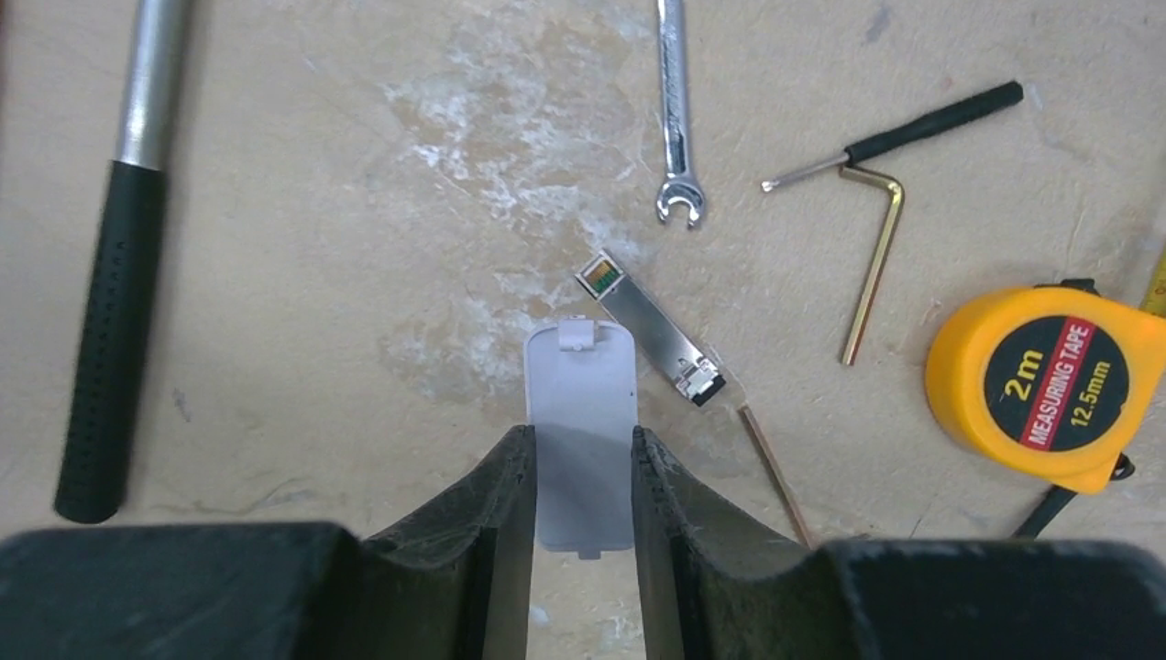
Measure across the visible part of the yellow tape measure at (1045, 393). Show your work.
Actual size ≈ 5.6 cm
Edge pixels: (1045, 286), (1045, 477)
Size in the image = 477 - 286 = 191 px
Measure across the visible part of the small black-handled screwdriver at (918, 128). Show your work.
Actual size ≈ 7.9 cm
Edge pixels: (764, 189), (1021, 89)
Size in the image = √((1021 - 764)² + (189 - 89)²) = 276 px
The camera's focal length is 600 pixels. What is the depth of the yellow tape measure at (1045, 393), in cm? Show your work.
Distance from the camera = focal length · actual size / size in the image = 600 · 5.6 / 191 = 17.6 cm
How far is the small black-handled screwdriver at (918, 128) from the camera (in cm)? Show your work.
Distance from the camera = focal length · actual size / size in the image = 600 · 7.9 / 276 = 17.2 cm
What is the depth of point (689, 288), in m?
0.198
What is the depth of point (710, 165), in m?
0.193
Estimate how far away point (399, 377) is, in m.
0.209
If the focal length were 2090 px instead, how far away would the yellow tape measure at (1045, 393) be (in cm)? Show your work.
Distance from the camera = focal length · actual size / size in the image = 2090 · 5.6 / 191 = 61.3 cm
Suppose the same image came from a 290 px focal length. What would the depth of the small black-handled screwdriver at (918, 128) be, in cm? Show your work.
Distance from the camera = focal length · actual size / size in the image = 290 · 7.9 / 276 = 8.3 cm
